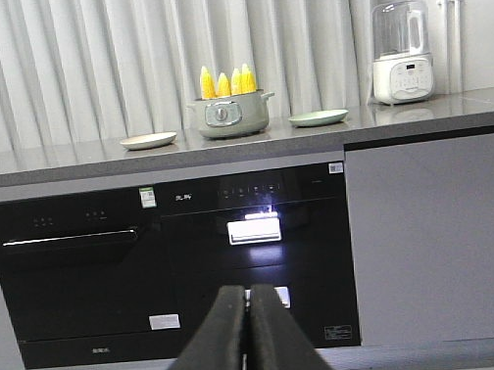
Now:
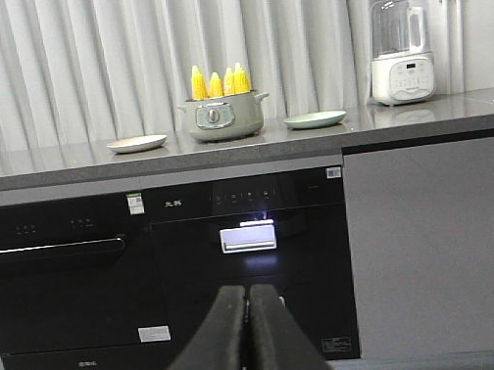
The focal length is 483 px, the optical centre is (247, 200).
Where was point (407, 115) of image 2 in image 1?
[406, 114]
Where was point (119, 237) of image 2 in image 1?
[132, 229]
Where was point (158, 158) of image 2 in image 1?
[168, 154]
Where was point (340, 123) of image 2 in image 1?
[342, 121]
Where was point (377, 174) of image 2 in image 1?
[377, 170]
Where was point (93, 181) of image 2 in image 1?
[107, 176]
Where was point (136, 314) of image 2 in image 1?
[147, 304]
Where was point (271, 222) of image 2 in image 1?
[275, 215]
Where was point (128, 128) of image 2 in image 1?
[139, 127]
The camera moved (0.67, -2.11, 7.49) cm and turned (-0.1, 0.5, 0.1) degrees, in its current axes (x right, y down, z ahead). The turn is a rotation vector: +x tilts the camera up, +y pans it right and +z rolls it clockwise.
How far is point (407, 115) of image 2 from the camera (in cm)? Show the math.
In image 1: (406, 114)
Lens distortion: small
Without the rotation = (406, 114) rotated by (0.1, -0.5, -0.1) degrees = (401, 113)
Shift in x = 401 - 407 = -6 px, too small to triangulate
Estimated depth ≈ 147.2 cm
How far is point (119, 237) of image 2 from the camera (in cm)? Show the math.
In image 1: (132, 229)
Lens distortion: small
Without the rotation = (132, 229) rotated by (0.1, -0.5, -0.1) degrees = (128, 228)
Shift in x = 128 - 119 = 9 px, too small to triangulate
Estimated depth ≈ 147.3 cm
